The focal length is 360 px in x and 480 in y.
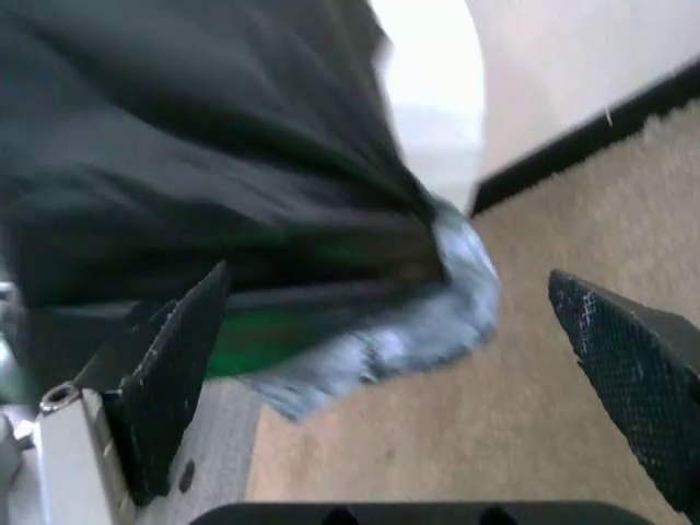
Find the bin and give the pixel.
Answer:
[438, 89]

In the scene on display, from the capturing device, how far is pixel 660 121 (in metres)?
0.512

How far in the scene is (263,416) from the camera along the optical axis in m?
0.841

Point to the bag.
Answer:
(197, 164)
